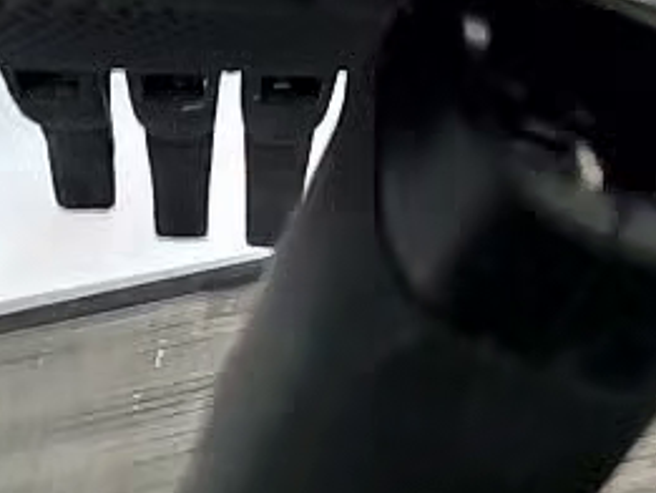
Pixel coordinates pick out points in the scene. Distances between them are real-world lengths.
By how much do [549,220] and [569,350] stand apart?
0.46 inches

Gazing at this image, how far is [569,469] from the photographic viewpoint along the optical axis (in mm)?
69

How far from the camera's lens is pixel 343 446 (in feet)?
0.237

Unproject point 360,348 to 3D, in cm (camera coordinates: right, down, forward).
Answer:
(0.3, 0.9, 6.7)

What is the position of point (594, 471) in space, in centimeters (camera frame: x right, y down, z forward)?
(2.3, 1.9, 7.0)

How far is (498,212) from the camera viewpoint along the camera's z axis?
2.22 inches

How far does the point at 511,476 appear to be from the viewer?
0.229 ft

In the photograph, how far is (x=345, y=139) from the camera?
0.222ft

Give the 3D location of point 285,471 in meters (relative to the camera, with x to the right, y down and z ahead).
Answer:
(-0.005, 0.022, 0.077)

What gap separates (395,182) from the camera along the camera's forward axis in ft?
0.202

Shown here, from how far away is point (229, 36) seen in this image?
0.074m

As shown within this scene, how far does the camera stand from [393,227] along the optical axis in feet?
0.203

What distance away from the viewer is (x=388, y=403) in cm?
6.8
